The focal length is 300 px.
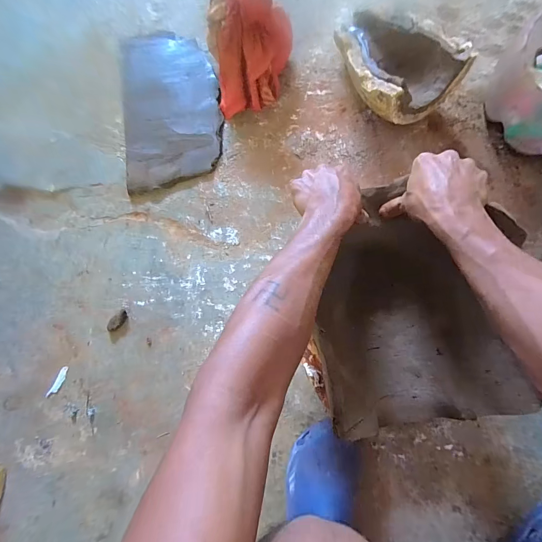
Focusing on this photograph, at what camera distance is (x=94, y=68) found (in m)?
0.643

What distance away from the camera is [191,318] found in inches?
22.52

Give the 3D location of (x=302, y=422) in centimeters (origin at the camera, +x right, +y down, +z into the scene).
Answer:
(5.4, 26.1, 52.1)

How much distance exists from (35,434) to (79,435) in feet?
0.283

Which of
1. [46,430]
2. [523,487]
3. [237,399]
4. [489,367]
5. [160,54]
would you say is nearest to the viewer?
[237,399]

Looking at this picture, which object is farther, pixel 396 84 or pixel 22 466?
pixel 22 466

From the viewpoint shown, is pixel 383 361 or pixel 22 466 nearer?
pixel 383 361

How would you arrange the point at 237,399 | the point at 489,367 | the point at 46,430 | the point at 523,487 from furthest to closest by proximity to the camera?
1. the point at 46,430
2. the point at 523,487
3. the point at 489,367
4. the point at 237,399

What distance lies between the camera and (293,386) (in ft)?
1.781

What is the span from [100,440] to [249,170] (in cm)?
57.1

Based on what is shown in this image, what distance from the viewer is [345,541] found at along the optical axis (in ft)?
0.559

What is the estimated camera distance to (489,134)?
0.573 meters

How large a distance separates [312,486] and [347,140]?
0.608 m

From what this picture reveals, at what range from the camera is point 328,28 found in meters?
0.639

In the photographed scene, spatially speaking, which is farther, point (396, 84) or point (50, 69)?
point (50, 69)

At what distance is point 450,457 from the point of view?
498mm

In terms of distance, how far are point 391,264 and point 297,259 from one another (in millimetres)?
285

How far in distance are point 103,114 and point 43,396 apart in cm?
57.3

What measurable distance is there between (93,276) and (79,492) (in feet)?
1.251

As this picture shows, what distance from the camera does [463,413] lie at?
41.1cm

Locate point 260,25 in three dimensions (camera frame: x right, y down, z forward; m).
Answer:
(-0.018, -0.422, 0.519)

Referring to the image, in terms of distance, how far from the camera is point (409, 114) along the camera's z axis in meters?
0.552

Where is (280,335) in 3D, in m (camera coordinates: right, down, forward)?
(0.009, 0.056, 0.261)
